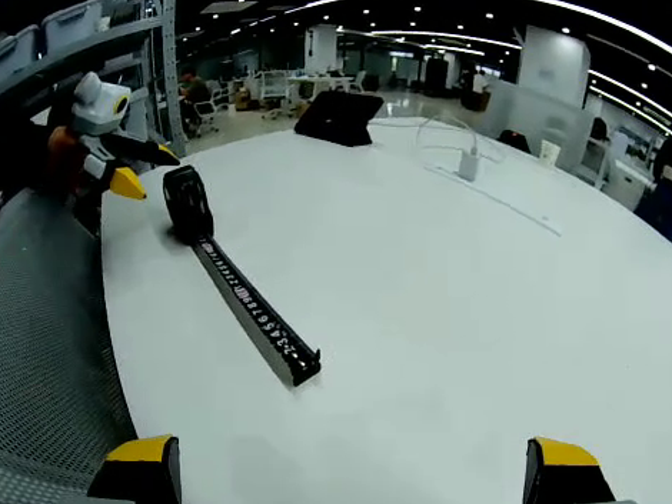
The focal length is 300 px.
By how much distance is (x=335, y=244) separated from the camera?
338 millimetres

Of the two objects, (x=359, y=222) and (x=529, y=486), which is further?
(x=359, y=222)

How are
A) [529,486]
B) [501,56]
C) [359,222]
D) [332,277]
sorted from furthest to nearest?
[501,56]
[359,222]
[332,277]
[529,486]

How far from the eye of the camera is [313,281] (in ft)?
0.943

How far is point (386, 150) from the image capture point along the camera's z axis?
642 millimetres

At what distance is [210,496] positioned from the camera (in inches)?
5.02

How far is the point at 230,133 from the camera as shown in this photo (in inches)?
119.38

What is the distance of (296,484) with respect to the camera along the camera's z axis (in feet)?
0.460

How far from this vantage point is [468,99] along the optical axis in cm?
445.1

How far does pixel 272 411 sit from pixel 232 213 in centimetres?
28.2

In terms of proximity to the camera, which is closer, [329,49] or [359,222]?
[359,222]

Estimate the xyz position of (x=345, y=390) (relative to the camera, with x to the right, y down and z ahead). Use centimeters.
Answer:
(0.6, 9.7, 19.7)

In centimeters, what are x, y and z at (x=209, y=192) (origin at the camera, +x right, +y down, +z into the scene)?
(-20.1, -10.0, 44.9)

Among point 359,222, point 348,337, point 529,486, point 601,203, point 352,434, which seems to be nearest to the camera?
point 529,486

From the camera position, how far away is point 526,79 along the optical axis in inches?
136.66

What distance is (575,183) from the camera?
0.684 meters

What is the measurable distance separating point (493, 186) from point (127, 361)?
2.049 feet

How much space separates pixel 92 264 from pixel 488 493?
0.514 metres

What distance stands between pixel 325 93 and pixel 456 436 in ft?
2.622

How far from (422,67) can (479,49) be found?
44.95 inches

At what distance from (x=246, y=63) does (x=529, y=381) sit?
585.5cm

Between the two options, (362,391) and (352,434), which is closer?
(352,434)

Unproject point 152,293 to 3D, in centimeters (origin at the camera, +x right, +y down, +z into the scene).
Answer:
(-18.9, 3.6, 26.8)
